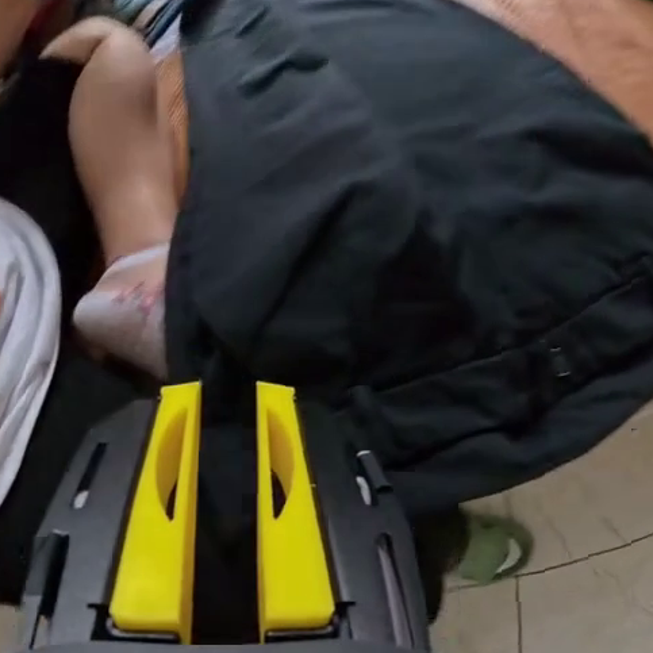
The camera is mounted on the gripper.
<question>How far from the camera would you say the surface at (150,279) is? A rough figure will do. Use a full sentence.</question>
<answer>The estimated depth of the surface at (150,279) from the camera is 283 mm.</answer>
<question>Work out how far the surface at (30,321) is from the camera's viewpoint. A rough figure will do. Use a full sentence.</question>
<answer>Looking through the camera, the surface at (30,321) is about 233 mm away.</answer>
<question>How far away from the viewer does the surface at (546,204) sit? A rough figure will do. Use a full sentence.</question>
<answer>The z-distance from the camera to the surface at (546,204) is 265 mm.</answer>
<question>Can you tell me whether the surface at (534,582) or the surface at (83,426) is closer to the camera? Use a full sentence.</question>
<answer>The surface at (534,582) and the surface at (83,426) differ in depth, and the closer of them is the surface at (83,426).</answer>
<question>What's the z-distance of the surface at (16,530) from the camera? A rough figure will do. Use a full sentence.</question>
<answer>From the viewpoint of this photo, the surface at (16,530) is 177 mm away.</answer>
